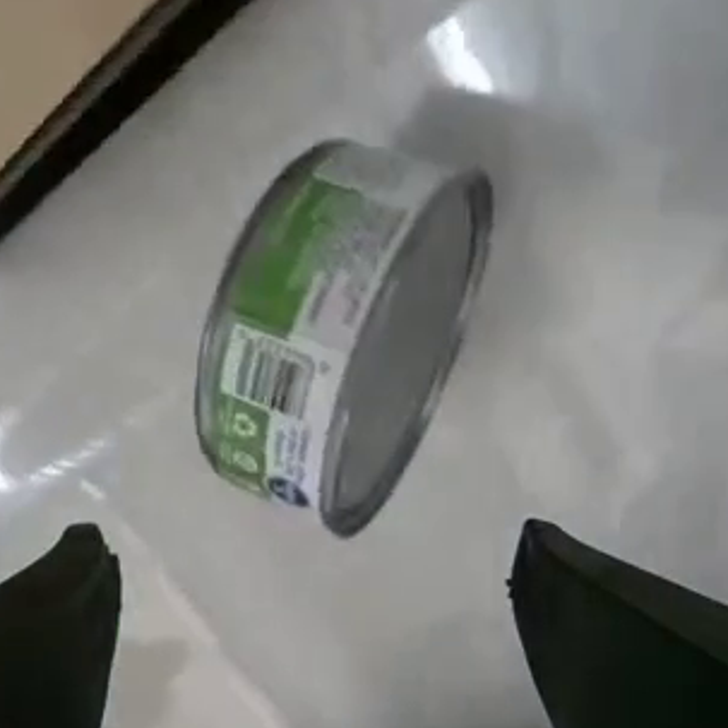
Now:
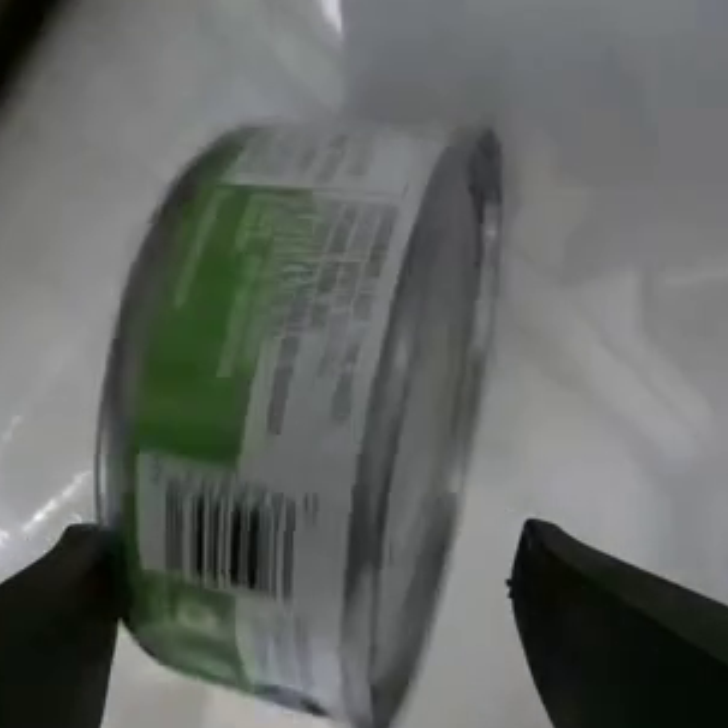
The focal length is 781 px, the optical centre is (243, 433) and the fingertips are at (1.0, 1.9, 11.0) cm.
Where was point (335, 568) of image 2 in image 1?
[329, 405]
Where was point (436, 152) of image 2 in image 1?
[436, 187]
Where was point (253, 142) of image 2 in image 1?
[335, 155]
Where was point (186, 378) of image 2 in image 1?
[268, 286]
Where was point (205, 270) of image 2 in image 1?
[292, 227]
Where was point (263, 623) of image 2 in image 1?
[283, 434]
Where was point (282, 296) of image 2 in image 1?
[331, 249]
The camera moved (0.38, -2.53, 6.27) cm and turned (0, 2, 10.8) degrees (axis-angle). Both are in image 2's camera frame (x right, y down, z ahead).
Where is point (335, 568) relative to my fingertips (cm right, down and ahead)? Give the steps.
Match in image 1: (329, 405)
Lens distortion: small
Without the rotation = (329, 405) rotated by (0, -2, -10.8) degrees = (295, 392)
Disparity in y = 392 − 568 = -176 px
Pixels from centre = 392 − 433 = -41 px
Depth = (focal length × move down − pixels from centre × move ahead) ÷ disparity = (781 × (-2.53) − (-41) × 6.27) ÷ (-176) = (-1975.93 − (-257.07)) ÷ (-176) = -1718.86 ÷ (-176) = 9.8 cm
Right of the camera = (x − centre x) × depth ÷ focal length = (335 − 243) × 9.8 ÷ 781 = 1.2 cm
Down from the camera = (y − centre y) × depth ÷ focal length = (568 − 433) × 9.8 ÷ 781 = 1.7 cm
Offset = (right, down, depth) − fingertips = (1.2, 1.7, 9.8) − (1.0, 1.9, 11.0) = (0.2, -0.2, -1.2) cm
Would closing now pinch that exact spot? yes
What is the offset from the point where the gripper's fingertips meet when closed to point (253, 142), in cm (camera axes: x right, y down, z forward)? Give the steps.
Match in image 1: (335, 155)
Lens distortion: small
Without the rotation = (335, 155) rotated by (0, -2, -10.8) degrees = (254, 146)
Disparity in y = 146 − 142 = 4 px, too small to triangulate
Depth by eye ≈ 10.4 cm
Right of the camera = (x − centre x) × depth ÷ focal length = (253 − 243) × 10.4 ÷ 781 = 0.1 cm
Down from the camera = (y − centre y) × depth ÷ focal length = (142 − 433) × 10.4 ÷ 781 = -3.9 cm
Offset = (right, down, depth) − fingertips = (0.1, -3.9, 10.4) − (1.0, 1.9, 11.0) = (-0.9, -5.8, -0.6) cm
Would closing now pinch that exact spot? no
